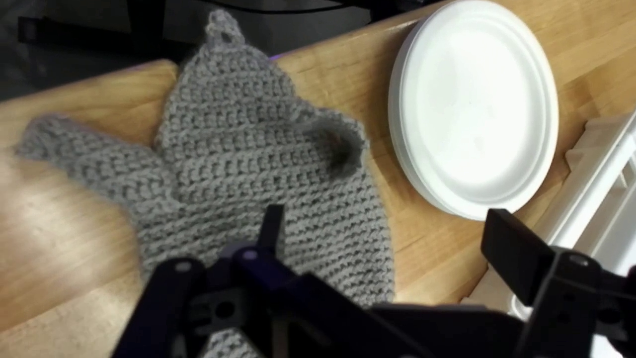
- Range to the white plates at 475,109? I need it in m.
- 0.27 m
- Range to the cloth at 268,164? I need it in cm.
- 20 cm
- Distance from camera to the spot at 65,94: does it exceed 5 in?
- yes
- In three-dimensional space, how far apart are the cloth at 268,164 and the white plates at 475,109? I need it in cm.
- 16 cm
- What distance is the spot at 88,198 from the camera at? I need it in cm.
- 18 cm
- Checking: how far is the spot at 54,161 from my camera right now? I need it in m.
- 0.16 m
